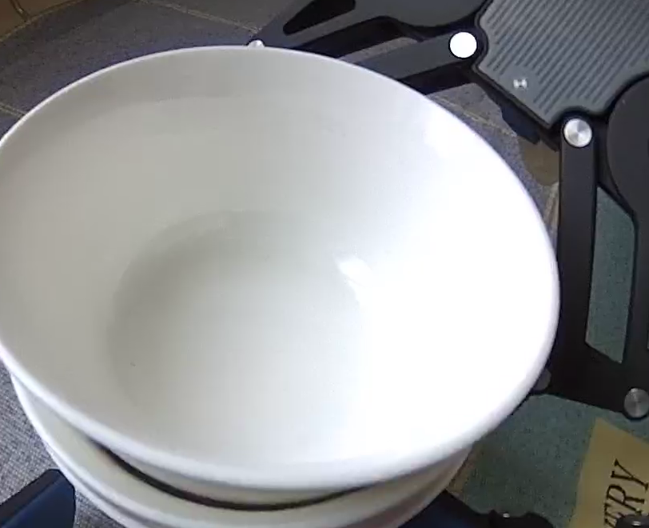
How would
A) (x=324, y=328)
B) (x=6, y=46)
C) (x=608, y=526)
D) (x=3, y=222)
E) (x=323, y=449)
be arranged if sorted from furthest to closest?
1. (x=6, y=46)
2. (x=608, y=526)
3. (x=324, y=328)
4. (x=323, y=449)
5. (x=3, y=222)

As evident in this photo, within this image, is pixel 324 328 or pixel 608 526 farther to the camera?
pixel 608 526

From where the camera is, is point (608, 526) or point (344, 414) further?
point (608, 526)

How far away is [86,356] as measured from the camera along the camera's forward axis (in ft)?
0.402

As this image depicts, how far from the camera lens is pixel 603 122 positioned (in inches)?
5.61

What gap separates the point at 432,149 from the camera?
0.445 ft

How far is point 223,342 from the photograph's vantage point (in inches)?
5.68

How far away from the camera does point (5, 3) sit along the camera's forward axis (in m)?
0.354

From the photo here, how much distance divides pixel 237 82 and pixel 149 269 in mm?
52

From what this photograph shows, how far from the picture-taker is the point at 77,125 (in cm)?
12.7

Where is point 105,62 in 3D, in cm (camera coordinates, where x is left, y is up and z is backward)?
(12.0, 11.8, -31.0)

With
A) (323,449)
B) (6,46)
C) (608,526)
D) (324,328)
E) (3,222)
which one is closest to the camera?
(3,222)

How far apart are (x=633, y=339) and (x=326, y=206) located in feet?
0.280

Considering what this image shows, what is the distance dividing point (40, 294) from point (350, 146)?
8.1 centimetres

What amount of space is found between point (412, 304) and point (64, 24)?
31.5cm

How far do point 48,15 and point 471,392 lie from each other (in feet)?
1.203

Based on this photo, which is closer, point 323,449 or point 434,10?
point 323,449

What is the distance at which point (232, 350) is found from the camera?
0.470 ft

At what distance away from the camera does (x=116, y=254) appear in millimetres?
138

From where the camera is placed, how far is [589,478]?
185 millimetres

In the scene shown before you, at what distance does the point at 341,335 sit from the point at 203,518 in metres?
0.071

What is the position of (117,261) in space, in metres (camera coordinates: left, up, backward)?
(0.050, 0.001, -0.138)

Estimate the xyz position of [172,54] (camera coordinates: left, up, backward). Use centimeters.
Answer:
(3.5, 5.2, -13.6)
